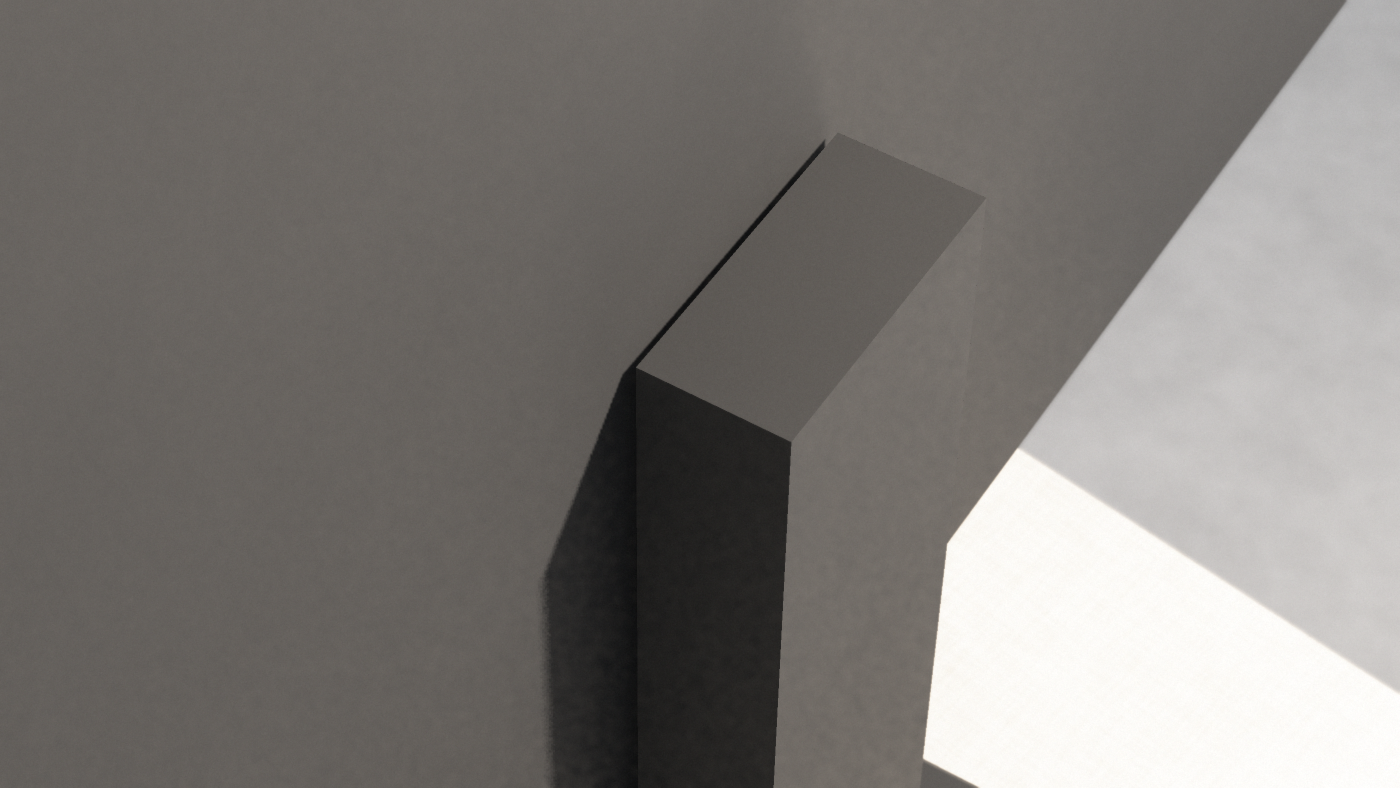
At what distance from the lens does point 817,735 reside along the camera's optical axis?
50.3 cm

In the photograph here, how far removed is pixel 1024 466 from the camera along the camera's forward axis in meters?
0.794

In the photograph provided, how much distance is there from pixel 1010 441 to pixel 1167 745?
0.134 m

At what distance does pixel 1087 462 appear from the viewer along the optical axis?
6.561ft

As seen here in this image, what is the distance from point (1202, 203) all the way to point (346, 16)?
1.859m

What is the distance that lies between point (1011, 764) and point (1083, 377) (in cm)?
132.6

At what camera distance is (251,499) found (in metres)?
0.359

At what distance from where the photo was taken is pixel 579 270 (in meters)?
0.413

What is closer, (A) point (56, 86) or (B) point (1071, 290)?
(A) point (56, 86)

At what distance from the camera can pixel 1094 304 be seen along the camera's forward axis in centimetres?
64.8

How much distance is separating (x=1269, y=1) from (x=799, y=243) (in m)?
0.246

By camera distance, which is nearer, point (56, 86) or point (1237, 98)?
point (56, 86)

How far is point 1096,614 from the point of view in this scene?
764 millimetres

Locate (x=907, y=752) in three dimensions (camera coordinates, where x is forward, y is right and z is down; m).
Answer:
(0.558, 0.036, 0.063)

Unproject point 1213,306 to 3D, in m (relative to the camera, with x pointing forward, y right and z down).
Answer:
(2.089, 0.336, -0.057)

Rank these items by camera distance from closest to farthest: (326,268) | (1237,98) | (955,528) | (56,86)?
(56,86) → (326,268) → (955,528) → (1237,98)

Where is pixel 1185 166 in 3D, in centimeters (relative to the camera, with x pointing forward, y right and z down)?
(66.6, 10.1, -4.7)

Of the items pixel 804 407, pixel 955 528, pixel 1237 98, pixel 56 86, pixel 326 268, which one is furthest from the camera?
pixel 1237 98

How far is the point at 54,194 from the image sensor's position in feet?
0.979

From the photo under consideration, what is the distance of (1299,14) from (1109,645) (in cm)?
15.8

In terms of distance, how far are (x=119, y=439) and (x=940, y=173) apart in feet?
0.739

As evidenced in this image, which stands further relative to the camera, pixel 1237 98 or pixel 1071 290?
pixel 1237 98

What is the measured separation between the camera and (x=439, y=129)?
0.362 metres
